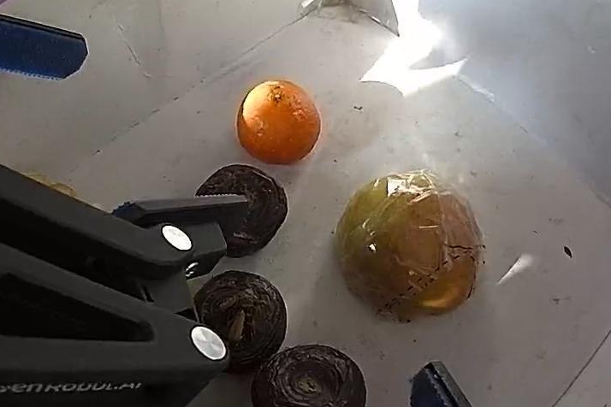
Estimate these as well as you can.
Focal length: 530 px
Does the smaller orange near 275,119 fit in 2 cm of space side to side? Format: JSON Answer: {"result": false}
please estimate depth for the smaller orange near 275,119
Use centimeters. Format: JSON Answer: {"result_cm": 23.1}
